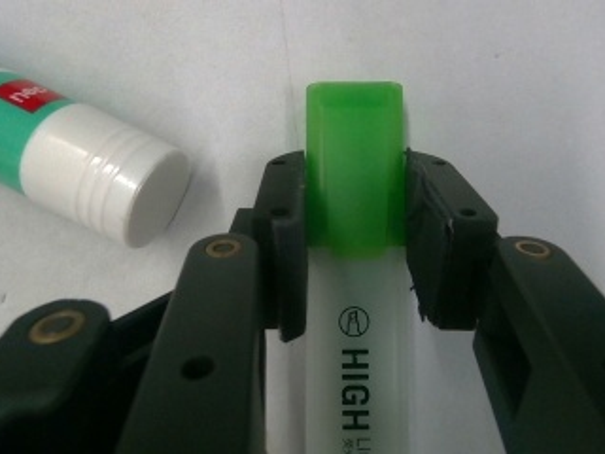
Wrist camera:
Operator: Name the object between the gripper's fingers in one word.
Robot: Highlighter
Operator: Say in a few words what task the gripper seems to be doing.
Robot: Grasping a highlighter
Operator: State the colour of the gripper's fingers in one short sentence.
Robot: The gripper's fingers are black.
Operator: what depth is the glue stick at (48, 146) at
Answer in metres.
Robot: approximately 0.088 meters
